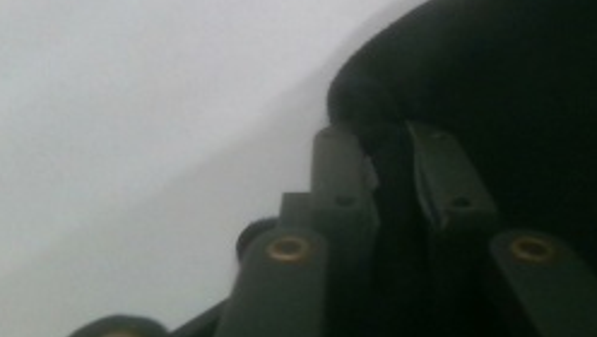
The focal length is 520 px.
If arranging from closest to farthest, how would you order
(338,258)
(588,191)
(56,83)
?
1. (338,258)
2. (588,191)
3. (56,83)

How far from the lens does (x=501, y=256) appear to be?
6.7cm

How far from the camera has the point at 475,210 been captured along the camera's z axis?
7.3 cm

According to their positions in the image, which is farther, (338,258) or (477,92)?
(477,92)

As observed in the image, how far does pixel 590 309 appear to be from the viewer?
58 mm

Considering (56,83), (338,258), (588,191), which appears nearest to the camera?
(338,258)

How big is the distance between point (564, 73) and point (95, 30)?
0.110 m

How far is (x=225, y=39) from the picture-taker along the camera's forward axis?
126 mm

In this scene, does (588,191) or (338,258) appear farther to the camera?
(588,191)

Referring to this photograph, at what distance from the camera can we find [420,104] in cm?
10.1

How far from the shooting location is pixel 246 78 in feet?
0.403

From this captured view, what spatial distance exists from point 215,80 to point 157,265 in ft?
0.143

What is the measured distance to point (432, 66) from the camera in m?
0.105

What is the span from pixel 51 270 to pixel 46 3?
0.213 ft

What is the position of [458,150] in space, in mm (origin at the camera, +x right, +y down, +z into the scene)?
(27, -3, 88)

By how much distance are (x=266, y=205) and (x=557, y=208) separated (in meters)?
0.058

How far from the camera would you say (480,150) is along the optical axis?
3.97 inches

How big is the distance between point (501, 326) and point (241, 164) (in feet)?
0.219

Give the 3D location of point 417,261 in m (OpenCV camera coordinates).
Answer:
(0.019, 0.014, 0.081)

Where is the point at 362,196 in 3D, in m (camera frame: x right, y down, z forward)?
(0.010, 0.004, 0.079)

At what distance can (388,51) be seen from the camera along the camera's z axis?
0.106 metres

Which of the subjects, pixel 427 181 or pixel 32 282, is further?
pixel 32 282

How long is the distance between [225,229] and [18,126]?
0.167 feet
